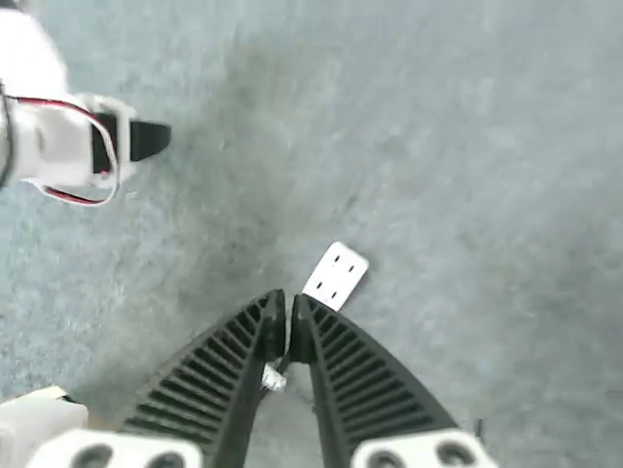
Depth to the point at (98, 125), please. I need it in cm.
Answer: About 24.9 centimeters from the camera.
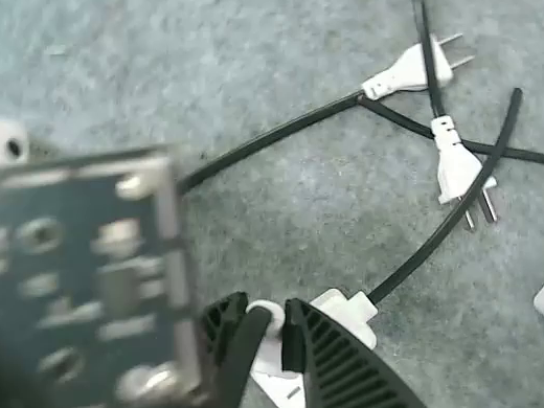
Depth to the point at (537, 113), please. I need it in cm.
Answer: About 22.3 centimeters from the camera.
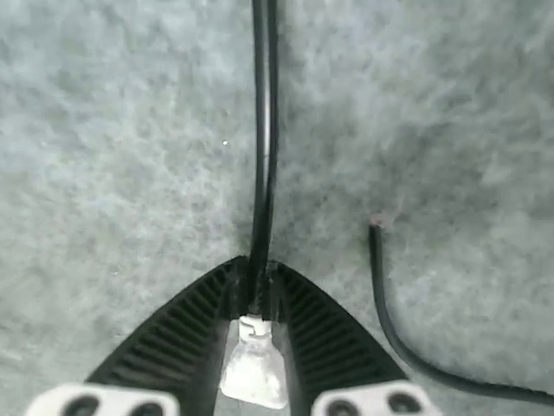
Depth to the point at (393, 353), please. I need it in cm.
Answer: About 14.3 centimeters from the camera.
